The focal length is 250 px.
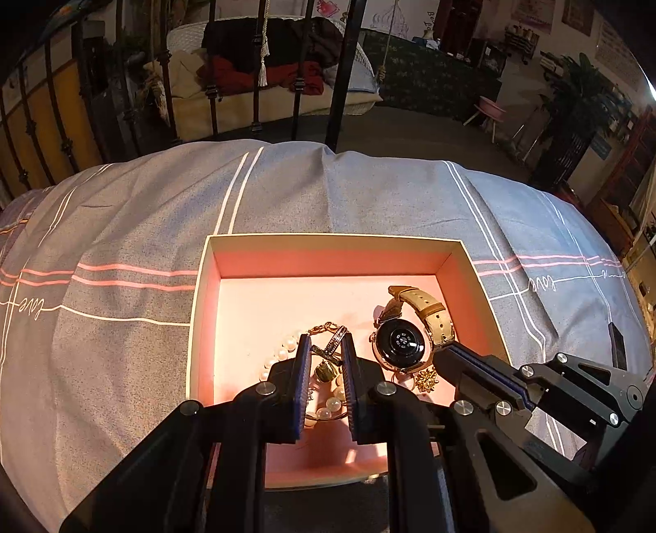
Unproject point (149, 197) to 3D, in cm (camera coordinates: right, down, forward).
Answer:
(-19.5, -8.7, 21.5)

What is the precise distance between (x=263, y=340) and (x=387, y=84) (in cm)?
232.3

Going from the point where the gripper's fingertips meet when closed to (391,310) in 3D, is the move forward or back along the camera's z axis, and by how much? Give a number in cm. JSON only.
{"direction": "forward", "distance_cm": 4.7}

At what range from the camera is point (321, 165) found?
28.0cm

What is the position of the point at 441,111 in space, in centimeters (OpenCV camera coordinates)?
(116.0, -168.0, 197.5)

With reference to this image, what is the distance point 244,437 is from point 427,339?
165 mm

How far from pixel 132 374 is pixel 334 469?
0.151 metres

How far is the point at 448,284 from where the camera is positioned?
0.206 m

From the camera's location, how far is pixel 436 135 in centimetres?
169.0

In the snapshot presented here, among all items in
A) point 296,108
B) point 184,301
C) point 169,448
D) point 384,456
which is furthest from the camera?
point 296,108

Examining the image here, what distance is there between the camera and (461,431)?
0.055 metres

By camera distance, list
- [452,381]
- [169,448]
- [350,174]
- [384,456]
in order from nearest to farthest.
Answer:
[169,448] < [452,381] < [384,456] < [350,174]

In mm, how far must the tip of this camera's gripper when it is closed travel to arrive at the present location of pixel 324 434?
67

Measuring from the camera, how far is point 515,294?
0.741 ft

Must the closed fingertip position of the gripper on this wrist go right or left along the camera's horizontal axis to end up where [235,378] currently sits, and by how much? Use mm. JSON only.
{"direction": "left", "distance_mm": 60}

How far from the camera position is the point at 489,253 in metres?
0.258

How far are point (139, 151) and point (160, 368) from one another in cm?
65.1

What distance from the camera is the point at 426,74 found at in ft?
5.301

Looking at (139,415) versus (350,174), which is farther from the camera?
(350,174)

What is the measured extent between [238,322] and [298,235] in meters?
0.075

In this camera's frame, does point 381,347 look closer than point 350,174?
Yes

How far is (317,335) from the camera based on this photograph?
175 mm

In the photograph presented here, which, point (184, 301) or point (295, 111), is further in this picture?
point (295, 111)

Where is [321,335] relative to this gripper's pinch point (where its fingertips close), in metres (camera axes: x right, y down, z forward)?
(-0.004, 0.007, 0.046)

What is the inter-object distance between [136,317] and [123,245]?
0.226ft

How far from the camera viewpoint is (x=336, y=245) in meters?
0.175

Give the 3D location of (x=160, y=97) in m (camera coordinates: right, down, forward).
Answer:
(-0.713, -0.764, 0.687)
